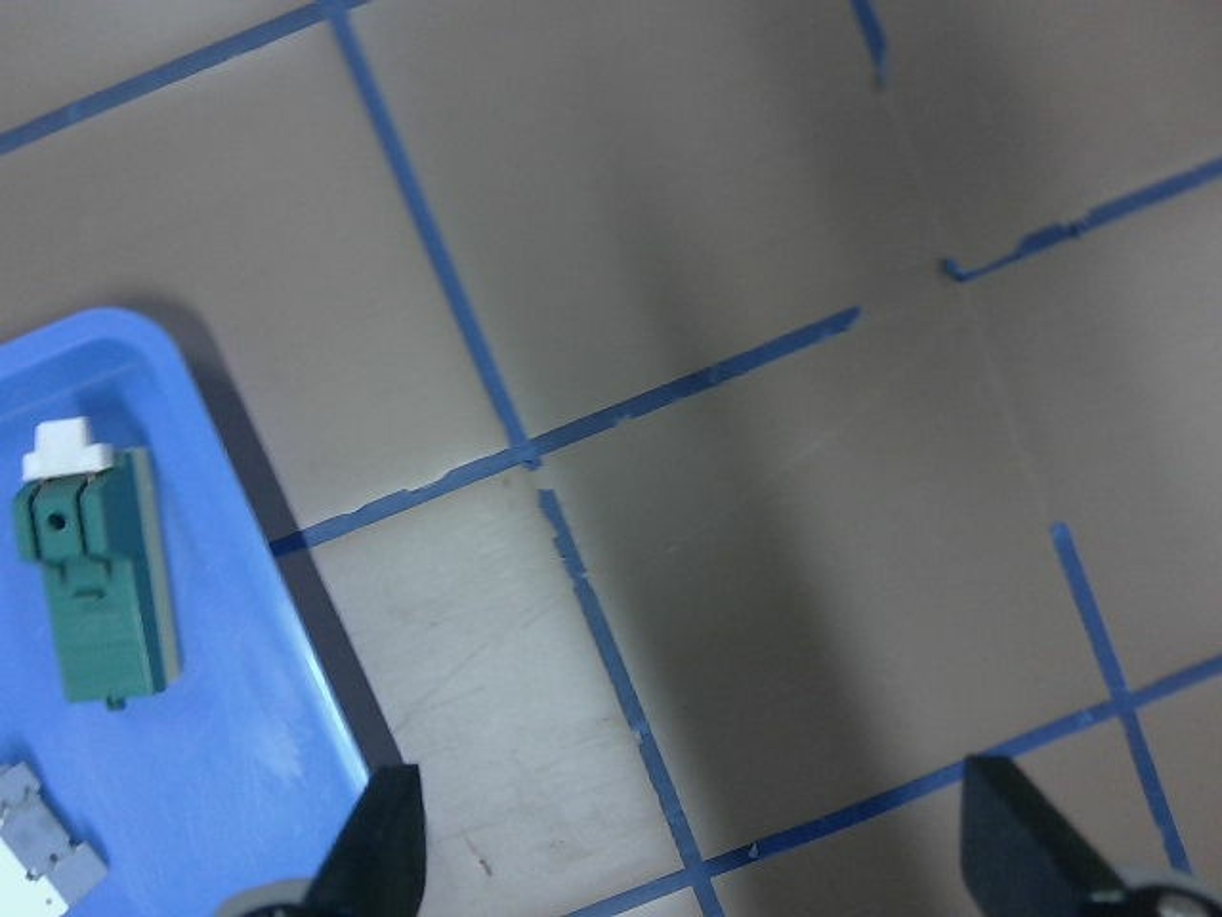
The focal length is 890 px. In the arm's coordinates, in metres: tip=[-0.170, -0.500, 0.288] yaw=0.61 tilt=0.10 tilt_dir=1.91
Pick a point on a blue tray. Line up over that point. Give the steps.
Blue tray: pixel (210, 791)
Where the gripper would land: (630, 565)
Offset right in the picture ≈ -0.219 m
Offset up in the picture ≈ -0.112 m
Picture right, in the arm's axes = (cos(yaw), sin(yaw)) = (cos(0.61), sin(0.61)) = (0.820, 0.573)
Picture up, in the arm's axes = (-sin(yaw), cos(yaw)) = (-0.573, 0.820)
Move = offset right * picture right + offset up * picture up = -0.219 * (0.820, 0.573) + (-0.112) * (-0.573, 0.820) = (-0.115, -0.217) m
Goal = tip + move = (-0.170, -0.500) + (-0.115, -0.217) = (-0.285, -0.717) m
Distance to move = sqrt((-0.115)^2 + (-0.217)^2) = 0.246 m
Already lined up (within 0.02 m)? 0.246 >= 0.02, so no
